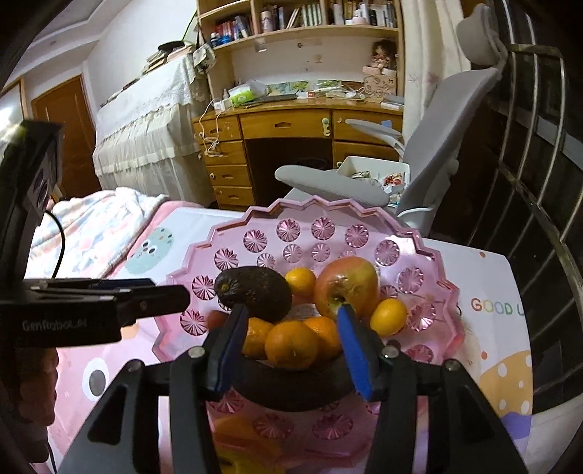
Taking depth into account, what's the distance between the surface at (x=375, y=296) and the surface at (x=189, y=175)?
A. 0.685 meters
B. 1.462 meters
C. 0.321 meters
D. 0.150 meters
B

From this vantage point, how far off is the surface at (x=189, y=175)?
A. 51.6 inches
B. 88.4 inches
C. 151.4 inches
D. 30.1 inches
A

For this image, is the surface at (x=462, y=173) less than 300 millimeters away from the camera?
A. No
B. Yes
A

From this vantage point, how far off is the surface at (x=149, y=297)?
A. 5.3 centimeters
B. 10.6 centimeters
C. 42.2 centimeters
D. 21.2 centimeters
B

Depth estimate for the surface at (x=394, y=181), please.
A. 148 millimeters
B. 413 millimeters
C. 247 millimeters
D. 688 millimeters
D

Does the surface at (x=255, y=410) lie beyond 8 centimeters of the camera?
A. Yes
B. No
A

